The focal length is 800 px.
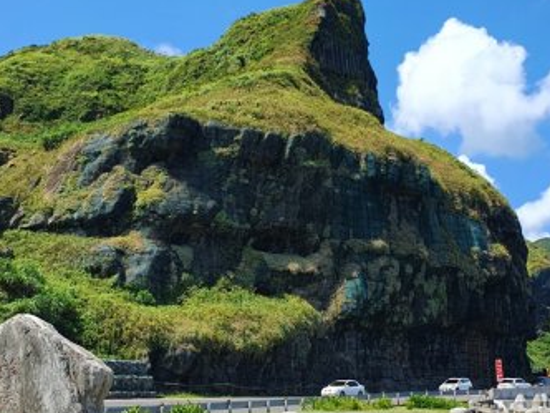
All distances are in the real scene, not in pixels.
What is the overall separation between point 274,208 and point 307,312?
28.7ft

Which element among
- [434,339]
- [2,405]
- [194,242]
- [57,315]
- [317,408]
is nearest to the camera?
[2,405]

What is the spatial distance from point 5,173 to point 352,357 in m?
32.2

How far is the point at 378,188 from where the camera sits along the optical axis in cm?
6825

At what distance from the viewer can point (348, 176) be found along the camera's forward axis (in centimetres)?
6640

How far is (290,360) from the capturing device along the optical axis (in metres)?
56.7

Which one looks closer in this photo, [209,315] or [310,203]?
[209,315]

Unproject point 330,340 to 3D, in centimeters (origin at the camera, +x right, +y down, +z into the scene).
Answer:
(425, 1025, 6081)

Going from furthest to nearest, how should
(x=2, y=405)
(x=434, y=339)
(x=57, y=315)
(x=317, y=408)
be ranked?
(x=434, y=339) → (x=57, y=315) → (x=317, y=408) → (x=2, y=405)

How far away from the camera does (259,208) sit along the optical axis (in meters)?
62.1

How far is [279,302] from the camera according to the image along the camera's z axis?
194 ft

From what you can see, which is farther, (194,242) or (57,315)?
(194,242)

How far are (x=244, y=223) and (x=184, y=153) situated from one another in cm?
689

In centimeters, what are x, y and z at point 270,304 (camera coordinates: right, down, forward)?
(-27, 711, 5822)

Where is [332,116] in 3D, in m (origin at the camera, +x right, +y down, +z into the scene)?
(5.32, -8.27, 74.03)

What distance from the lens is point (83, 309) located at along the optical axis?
49145mm

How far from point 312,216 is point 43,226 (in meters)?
20.1

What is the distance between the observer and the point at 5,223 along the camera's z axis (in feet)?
200

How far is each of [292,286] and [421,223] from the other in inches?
619

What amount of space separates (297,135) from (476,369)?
97.8ft

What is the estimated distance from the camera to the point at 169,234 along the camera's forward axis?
58.4 m

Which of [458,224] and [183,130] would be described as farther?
[458,224]

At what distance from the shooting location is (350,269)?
6337cm
